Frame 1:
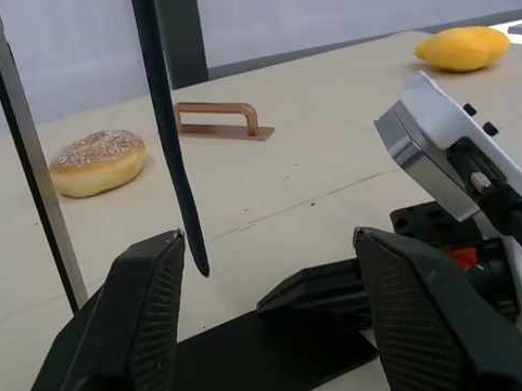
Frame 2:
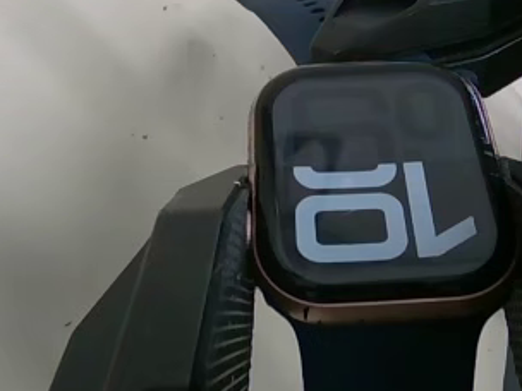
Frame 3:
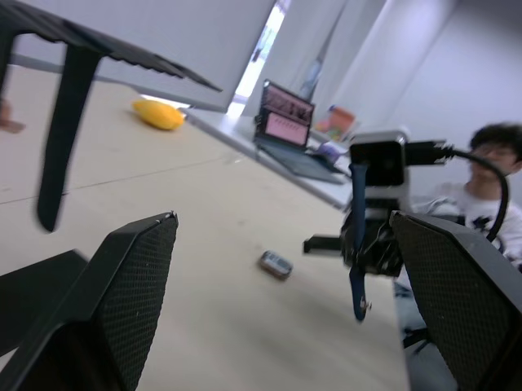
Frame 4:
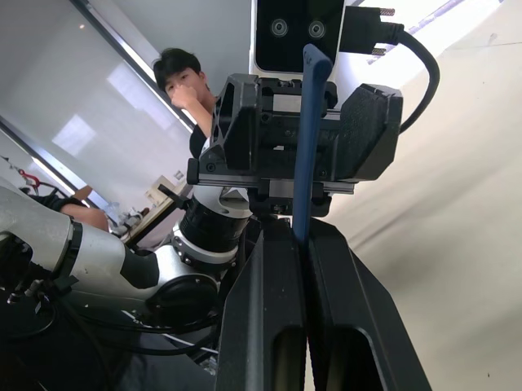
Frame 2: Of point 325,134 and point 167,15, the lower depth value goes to point 325,134.
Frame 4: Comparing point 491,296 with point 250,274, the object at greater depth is point 491,296.
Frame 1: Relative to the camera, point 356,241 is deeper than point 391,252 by 2.3 cm.
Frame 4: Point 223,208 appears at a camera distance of 27.0 cm.
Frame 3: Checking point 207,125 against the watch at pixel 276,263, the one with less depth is the watch at pixel 276,263.
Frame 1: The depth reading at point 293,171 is 40.4 cm.
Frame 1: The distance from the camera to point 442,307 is 6.5 cm.
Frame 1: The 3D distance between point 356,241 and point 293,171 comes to 30.0 cm.
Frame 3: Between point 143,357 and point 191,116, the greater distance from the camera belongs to point 191,116.
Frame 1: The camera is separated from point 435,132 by 14.8 cm.
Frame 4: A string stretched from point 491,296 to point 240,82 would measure 19.5 cm.
